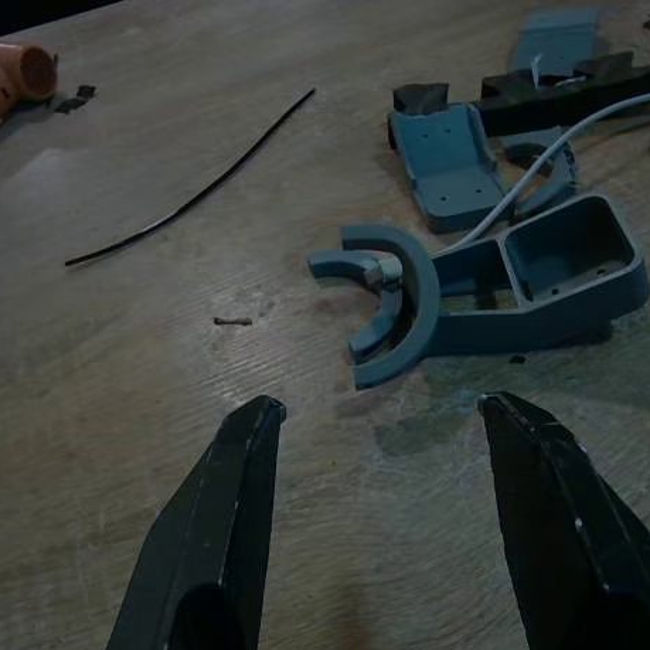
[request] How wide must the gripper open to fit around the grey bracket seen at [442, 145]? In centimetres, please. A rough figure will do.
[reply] 4 cm.
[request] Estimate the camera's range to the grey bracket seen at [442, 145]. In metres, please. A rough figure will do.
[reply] 0.29 m.
